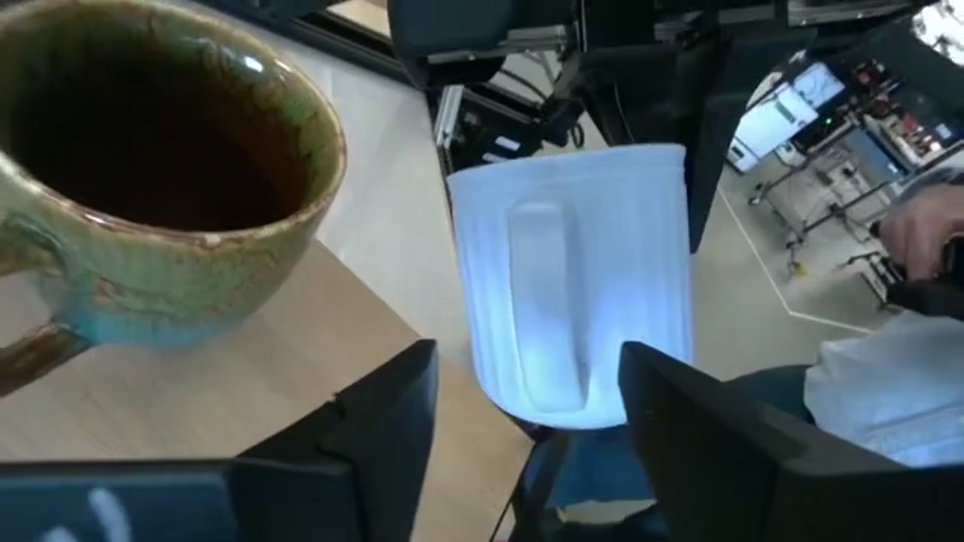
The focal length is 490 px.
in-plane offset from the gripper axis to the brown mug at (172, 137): 140 mm left, 41 mm up.
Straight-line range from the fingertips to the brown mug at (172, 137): 183 mm.
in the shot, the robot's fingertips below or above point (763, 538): Above.
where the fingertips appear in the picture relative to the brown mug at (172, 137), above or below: Below.
